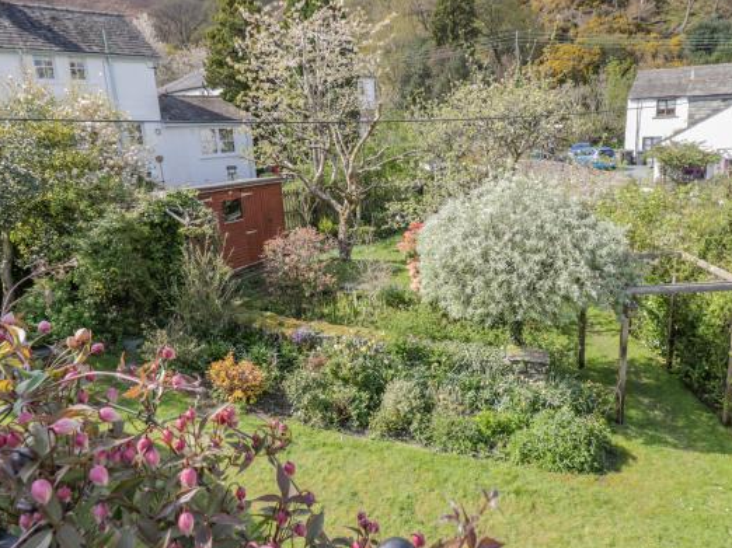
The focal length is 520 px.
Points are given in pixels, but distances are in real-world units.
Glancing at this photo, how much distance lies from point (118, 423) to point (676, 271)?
9672mm

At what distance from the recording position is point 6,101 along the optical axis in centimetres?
1240

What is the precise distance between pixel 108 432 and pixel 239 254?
39.3ft

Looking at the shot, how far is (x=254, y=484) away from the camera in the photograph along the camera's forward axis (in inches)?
240

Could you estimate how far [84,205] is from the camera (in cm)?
944

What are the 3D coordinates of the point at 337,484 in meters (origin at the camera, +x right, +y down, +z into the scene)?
(-0.30, 2.33, 5.94)

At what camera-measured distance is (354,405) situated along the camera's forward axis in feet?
23.5

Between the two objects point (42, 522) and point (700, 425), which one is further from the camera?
point (700, 425)

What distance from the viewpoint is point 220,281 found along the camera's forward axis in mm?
9360

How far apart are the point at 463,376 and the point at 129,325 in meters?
5.95

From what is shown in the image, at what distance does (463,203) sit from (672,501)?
4629 mm

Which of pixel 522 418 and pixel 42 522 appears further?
pixel 522 418

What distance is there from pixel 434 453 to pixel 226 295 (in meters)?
4.64

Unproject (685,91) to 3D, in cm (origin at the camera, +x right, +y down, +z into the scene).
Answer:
(1843, -1052, 2830)

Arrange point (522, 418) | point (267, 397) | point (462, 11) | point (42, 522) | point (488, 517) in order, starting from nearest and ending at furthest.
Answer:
point (42, 522)
point (488, 517)
point (522, 418)
point (267, 397)
point (462, 11)

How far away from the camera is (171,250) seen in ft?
32.7

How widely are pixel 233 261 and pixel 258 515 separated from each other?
11.9m

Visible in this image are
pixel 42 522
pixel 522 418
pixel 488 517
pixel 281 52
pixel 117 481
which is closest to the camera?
pixel 42 522

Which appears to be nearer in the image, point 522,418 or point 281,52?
point 522,418

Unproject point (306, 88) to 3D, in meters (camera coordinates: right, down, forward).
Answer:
(-1.46, -4.63, 13.05)

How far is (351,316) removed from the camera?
9318 millimetres

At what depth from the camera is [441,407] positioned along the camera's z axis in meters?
6.85

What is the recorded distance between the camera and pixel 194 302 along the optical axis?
895 centimetres
